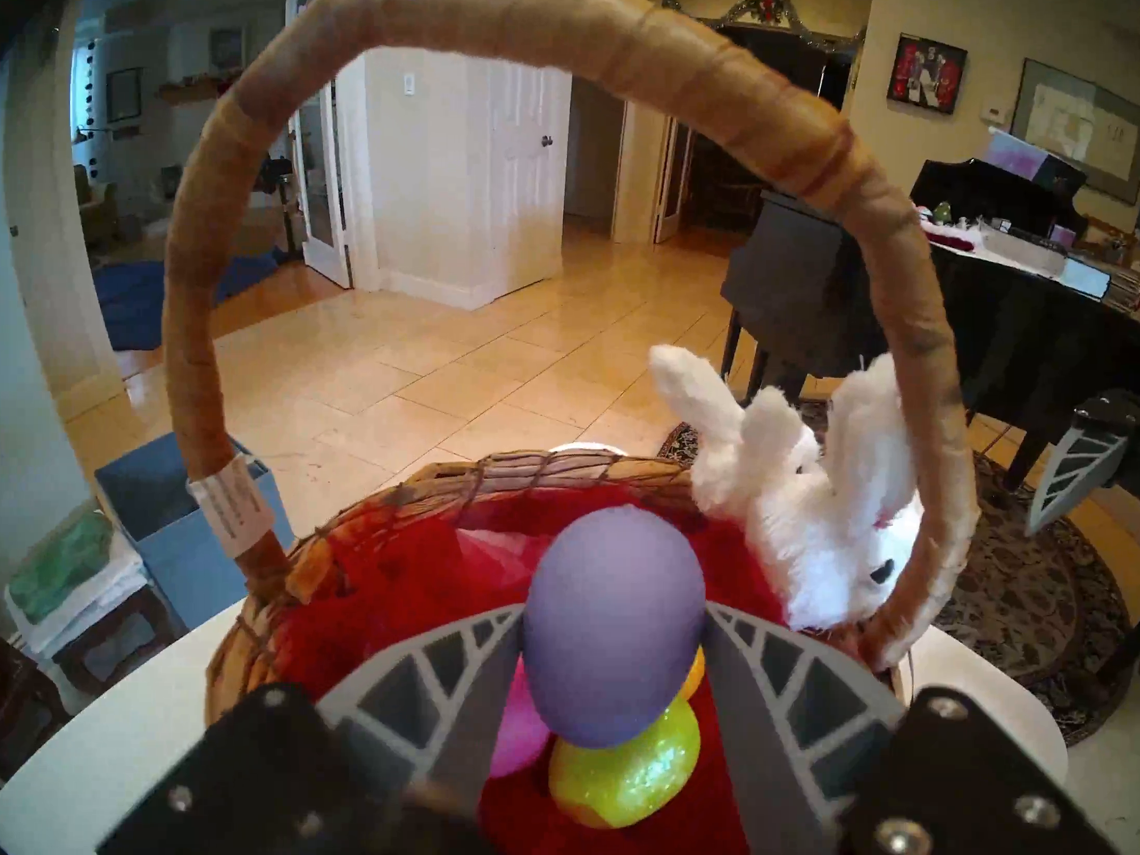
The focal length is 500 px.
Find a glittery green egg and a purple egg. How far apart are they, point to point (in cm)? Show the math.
Glittery green egg: pixel (625, 772), depth ≈ 12.3 cm
Purple egg: pixel (614, 635), depth ≈ 10.8 cm
Gap in the image plane ≈ 4.1 cm
Depth gap = 12.3 − 10.8 = 1.5 cm
Distance = √(gap in the image plane² + depth gap²) = √(4.1² + 1.5²) = 4.4 cm
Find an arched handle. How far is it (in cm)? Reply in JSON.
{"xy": [525, 1], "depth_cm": 6.3}
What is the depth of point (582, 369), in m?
2.440
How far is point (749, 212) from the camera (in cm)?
465.1
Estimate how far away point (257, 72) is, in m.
0.069
